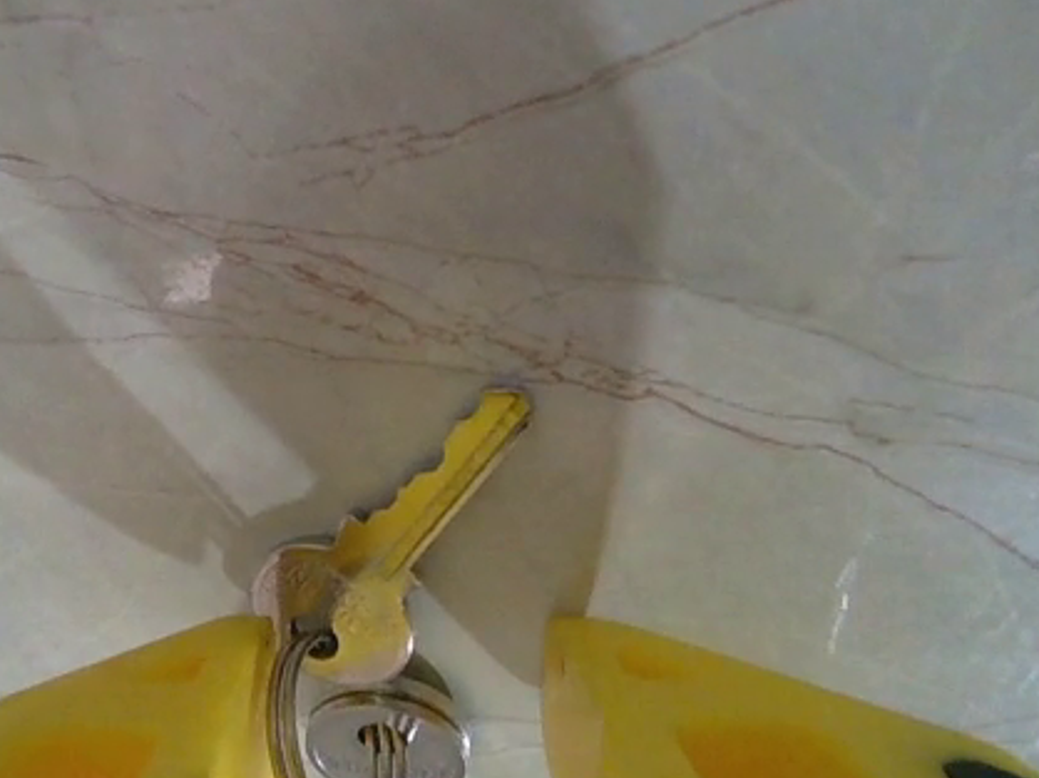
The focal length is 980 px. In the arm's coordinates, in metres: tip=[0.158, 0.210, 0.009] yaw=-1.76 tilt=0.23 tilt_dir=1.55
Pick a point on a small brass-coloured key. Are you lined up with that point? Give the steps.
Small brass-coloured key: at (426, 505)
Going straight down, the gripper lands at: (409, 664)
Error right in the picture ≈ 0.001 m
Error up in the picture ≈ 0.020 m
Picture right, in the arm's axes = (cos(yaw), sin(yaw)) = (cos(-1.76), sin(-1.76)) = (-0.188, -0.982)
Picture up, in the arm's axes = (-sin(yaw), cos(yaw)) = (0.982, -0.188)
Move = error right × picture right + error up × picture up = 0.001 × (-0.188, -0.982) + 0.020 × (0.982, -0.188) = (0.019, -0.005) m
New position = tip + move = (0.158, 0.210) + (0.019, -0.005) = (0.177, 0.205) m
Distance to move = √(0.019² + (-0.005)²) = 0.01965 m
Lined up (within 0.02 m)? 0.01965 < 0.02, so yes
